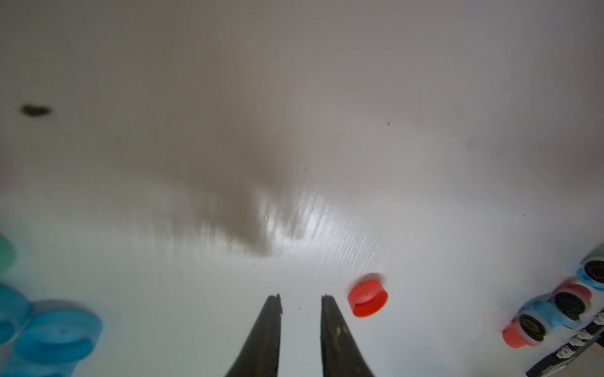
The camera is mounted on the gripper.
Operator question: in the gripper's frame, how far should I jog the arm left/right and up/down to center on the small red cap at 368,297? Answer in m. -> right by 0.045, then down by 0.039
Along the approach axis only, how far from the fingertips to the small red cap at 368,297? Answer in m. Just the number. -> 0.033
